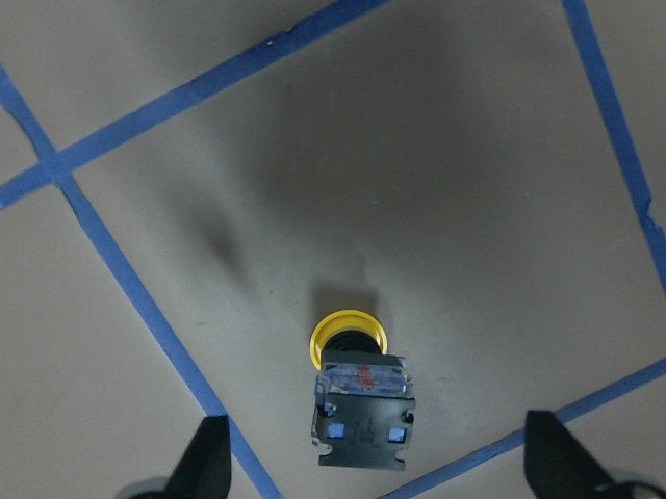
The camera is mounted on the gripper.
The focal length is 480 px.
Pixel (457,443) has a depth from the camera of 26.5 centimeters.
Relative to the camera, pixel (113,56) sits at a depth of 20.8 centimeters.
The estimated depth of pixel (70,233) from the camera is 22.4 centimeters.
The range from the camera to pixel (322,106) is 21.8 centimeters.
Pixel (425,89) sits 22.0 centimeters from the camera.
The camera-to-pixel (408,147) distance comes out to 22.5 centimeters.
